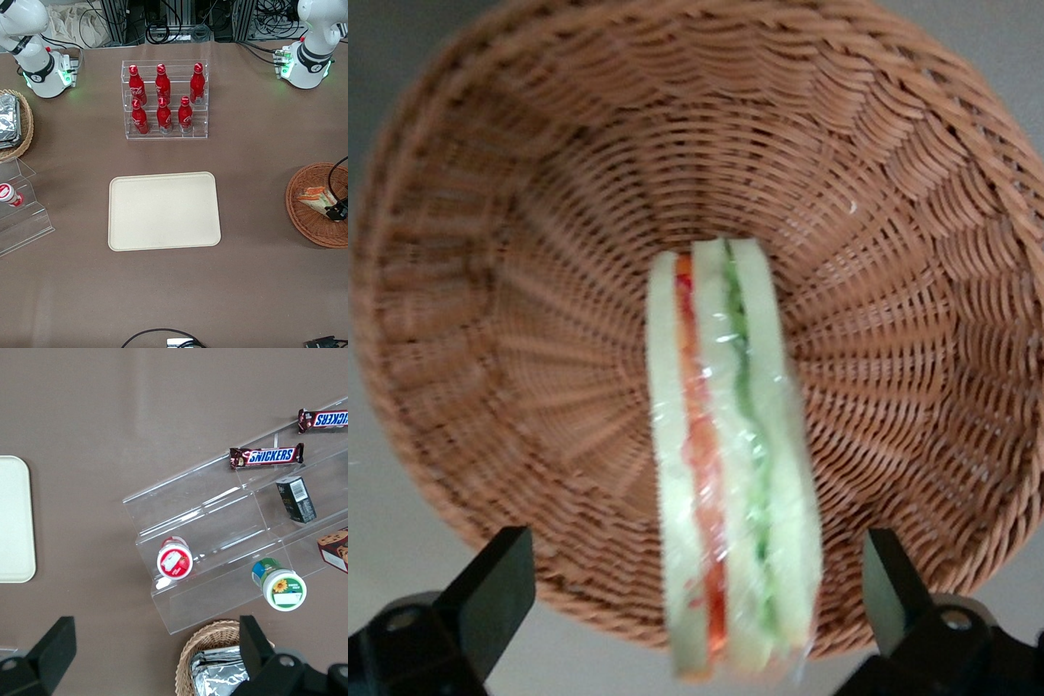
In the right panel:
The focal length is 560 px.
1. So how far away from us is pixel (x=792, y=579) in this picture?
18.0 cm
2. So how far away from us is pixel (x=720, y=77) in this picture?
20.6 cm
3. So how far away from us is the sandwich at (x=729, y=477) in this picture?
18.4 cm
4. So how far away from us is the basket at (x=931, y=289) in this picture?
22.4 cm
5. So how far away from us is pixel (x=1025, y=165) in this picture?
16.5 cm
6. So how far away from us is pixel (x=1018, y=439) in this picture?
20.5 cm
